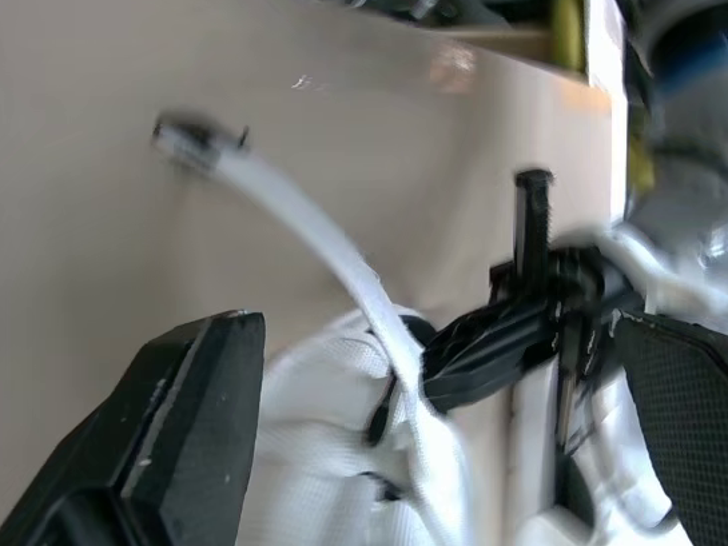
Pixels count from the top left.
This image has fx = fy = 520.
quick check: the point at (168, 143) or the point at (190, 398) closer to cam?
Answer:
The point at (190, 398)
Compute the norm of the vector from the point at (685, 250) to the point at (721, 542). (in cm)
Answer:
17.3 cm
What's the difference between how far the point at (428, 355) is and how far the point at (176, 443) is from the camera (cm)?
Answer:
11.2 cm
